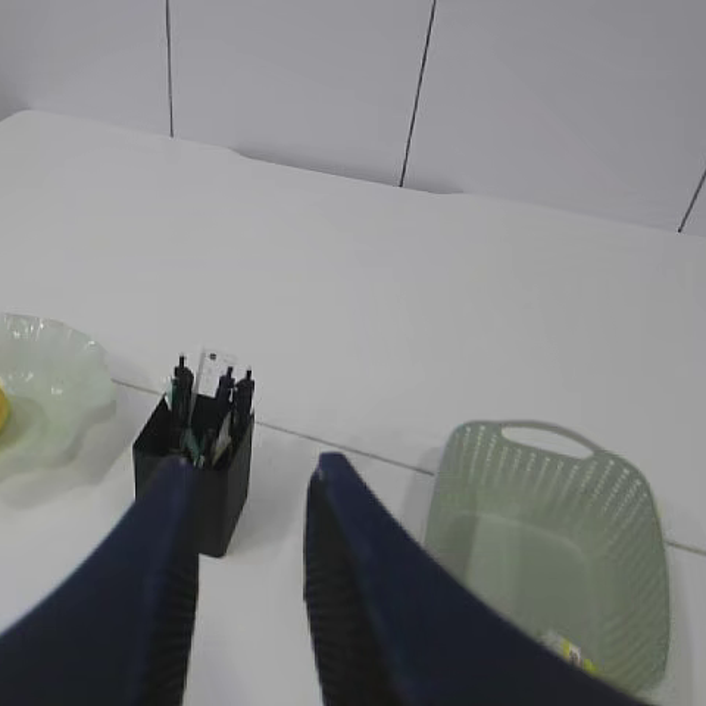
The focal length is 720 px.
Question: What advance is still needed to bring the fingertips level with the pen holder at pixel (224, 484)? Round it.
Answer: 33 cm

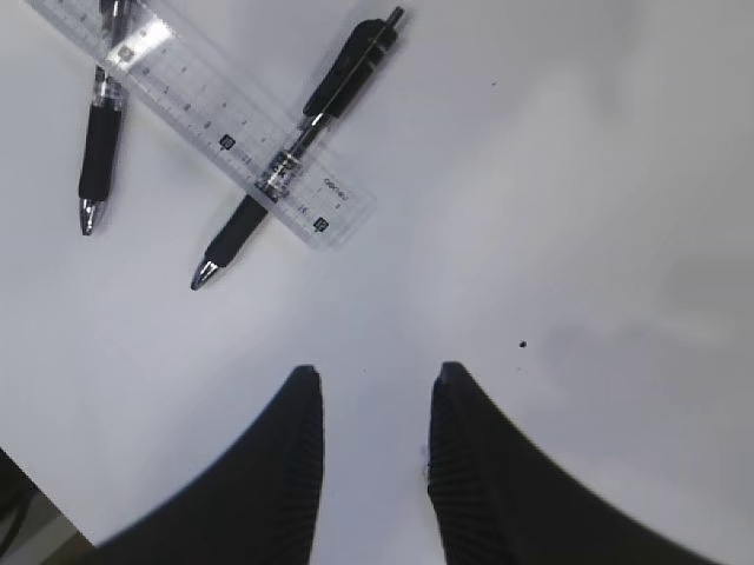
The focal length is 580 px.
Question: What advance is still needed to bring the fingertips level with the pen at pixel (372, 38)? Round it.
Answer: 15 cm

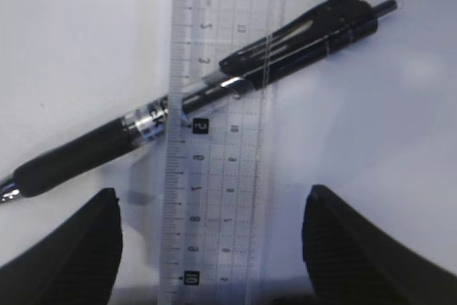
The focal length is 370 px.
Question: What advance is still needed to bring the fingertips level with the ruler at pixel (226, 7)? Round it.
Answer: 3 cm

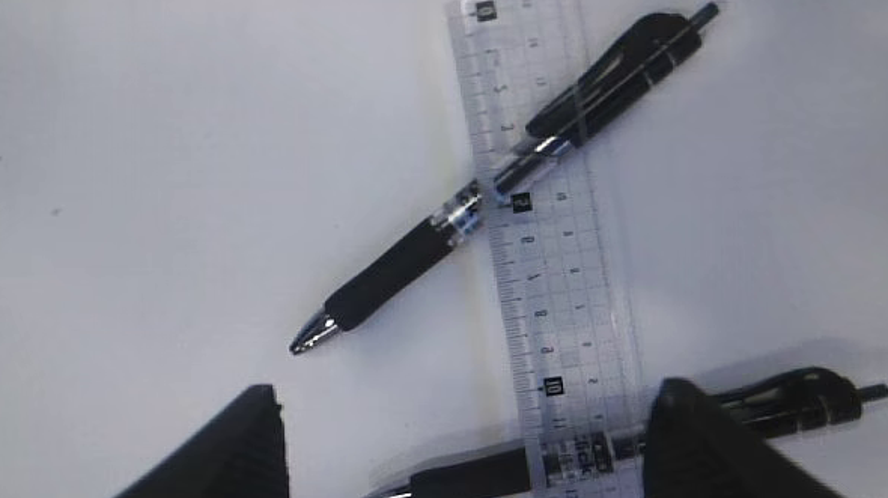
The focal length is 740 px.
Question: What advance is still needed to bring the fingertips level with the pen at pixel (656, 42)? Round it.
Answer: 10 cm

